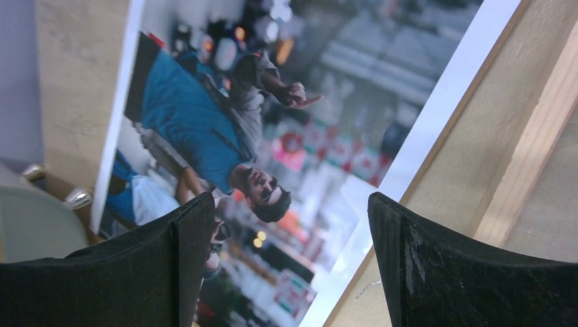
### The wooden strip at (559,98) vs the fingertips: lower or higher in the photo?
higher

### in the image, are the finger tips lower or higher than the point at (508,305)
higher

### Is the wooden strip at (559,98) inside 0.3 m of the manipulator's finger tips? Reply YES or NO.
YES

